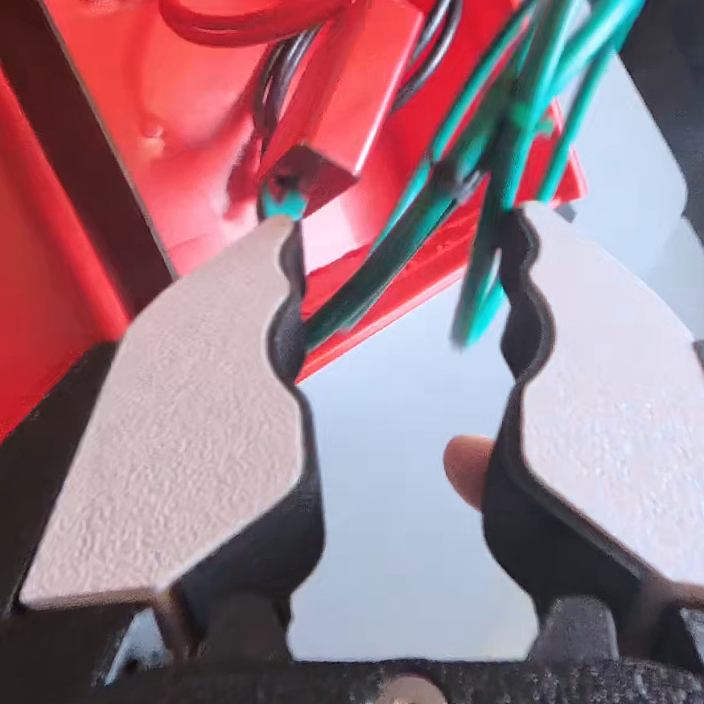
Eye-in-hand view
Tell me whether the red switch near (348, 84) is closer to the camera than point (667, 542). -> no
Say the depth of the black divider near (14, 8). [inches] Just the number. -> 8.2
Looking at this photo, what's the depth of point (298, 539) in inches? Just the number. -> 3.0
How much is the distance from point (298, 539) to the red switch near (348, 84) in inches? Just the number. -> 4.9
